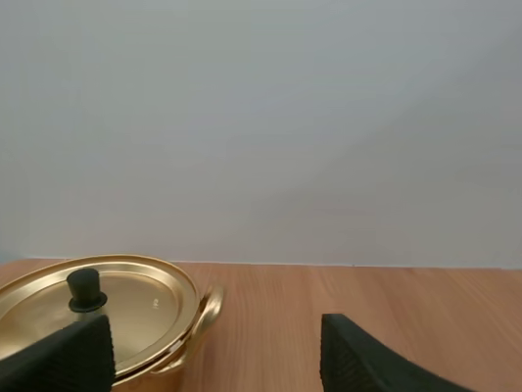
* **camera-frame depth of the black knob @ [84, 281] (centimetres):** 28.1
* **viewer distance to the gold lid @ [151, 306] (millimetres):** 297
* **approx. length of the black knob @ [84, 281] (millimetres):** 32
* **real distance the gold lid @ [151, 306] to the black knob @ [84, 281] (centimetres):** 5.2
